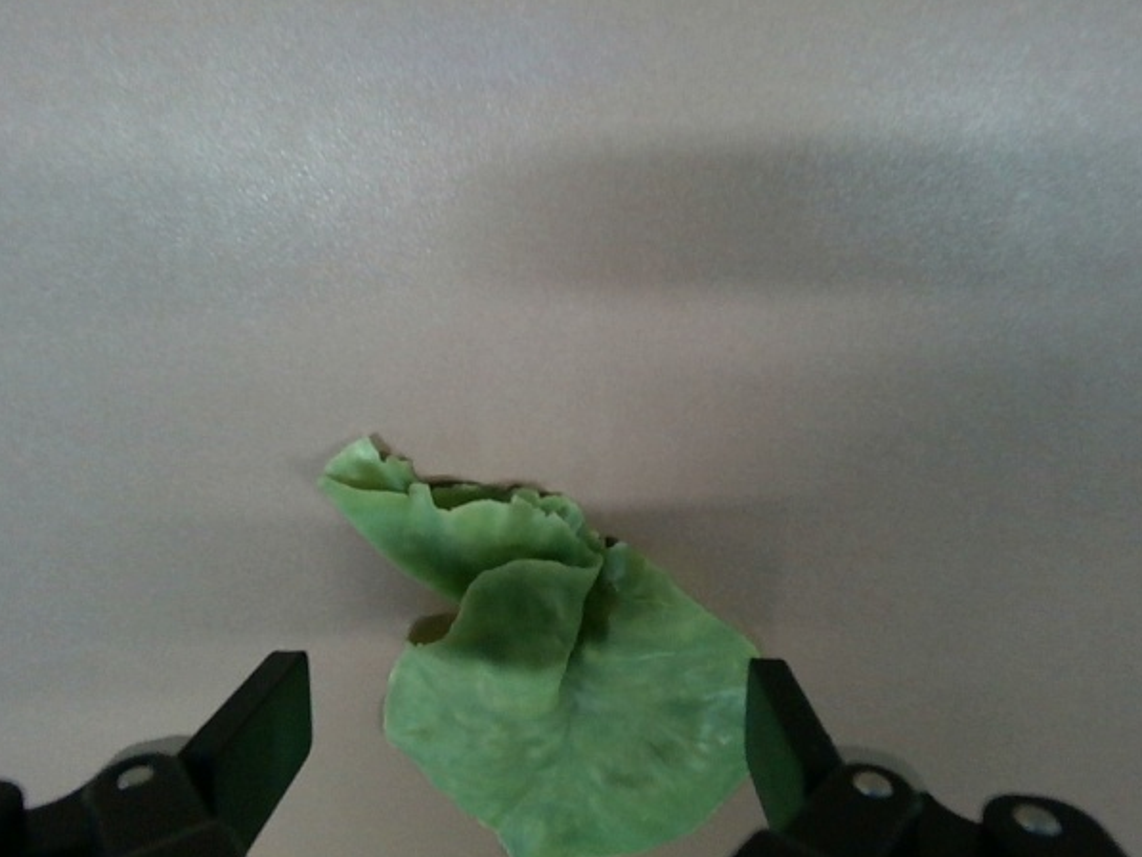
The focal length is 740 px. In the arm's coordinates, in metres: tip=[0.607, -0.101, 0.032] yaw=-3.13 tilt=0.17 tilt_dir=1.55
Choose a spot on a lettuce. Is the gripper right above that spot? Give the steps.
Lettuce: pixel (572, 710)
Where the gripper would land: (534, 648)
Offset right in the image ~ 0.009 m
Offset up in the image ~ -0.026 m
Image right, in the arm's axes = (cos(yaw), sin(yaw)) = (cos(-3.13), sin(-3.13)) = (-1.000, -0.012)
Image up, in the arm's axes = (-sin(yaw), cos(yaw)) = (0.012, -1.000)
Move = offset right * image right + offset up * image up = 0.009 * (-1.000, -0.012) + (-0.026) * (0.012, -1.000) = (-0.009, 0.026) m
Goal = tip + move = (0.607, -0.101) + (-0.009, 0.026) = (0.598, -0.075) m
Distance to move = sqrt((-0.009)**2 + 0.026**2) = 0.028 m
Lined up (within 0.02 m)? 0.028 >= 0.02, so no
